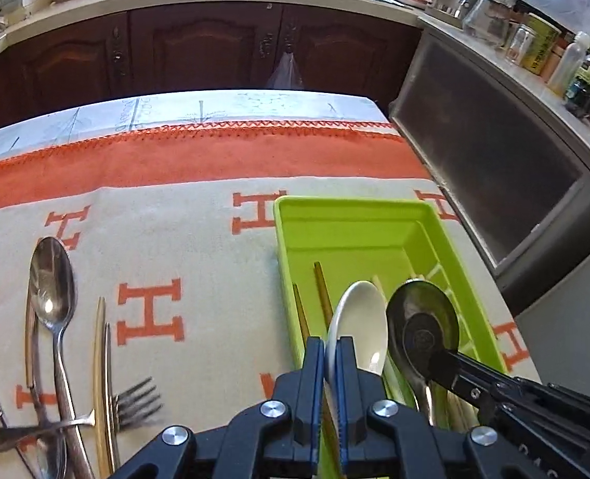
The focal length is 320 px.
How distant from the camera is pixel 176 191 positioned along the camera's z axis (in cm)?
25.6

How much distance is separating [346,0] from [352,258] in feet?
2.356

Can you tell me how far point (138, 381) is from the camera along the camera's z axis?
0.522 feet

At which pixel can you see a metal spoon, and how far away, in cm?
(422, 317), 15.6 cm

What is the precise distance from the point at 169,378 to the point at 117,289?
0.074 meters

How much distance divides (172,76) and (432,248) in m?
0.743

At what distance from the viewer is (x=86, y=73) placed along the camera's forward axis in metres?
0.580

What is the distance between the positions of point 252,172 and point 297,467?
0.249 metres

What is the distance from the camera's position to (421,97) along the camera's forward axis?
0.739 m

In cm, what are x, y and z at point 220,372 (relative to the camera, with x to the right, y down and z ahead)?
(-4.5, 7.7, 17.2)

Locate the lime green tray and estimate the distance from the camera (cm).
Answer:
(339, 209), 21.3 cm

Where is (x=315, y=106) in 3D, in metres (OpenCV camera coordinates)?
(0.024, -0.174, 0.390)

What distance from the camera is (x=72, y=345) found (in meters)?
0.163

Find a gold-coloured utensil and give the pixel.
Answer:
(99,373)

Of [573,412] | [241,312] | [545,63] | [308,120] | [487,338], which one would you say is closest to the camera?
[573,412]

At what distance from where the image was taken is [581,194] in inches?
13.98

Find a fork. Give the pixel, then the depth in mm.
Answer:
(133,400), 151 mm

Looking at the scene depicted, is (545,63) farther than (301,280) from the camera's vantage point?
Yes

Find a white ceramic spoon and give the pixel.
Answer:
[364,322]

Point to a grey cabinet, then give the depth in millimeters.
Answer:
(496, 167), 538 millimeters

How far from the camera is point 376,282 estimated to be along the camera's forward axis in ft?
0.715

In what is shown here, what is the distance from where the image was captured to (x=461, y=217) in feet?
2.073

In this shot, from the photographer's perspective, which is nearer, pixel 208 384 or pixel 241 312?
pixel 208 384
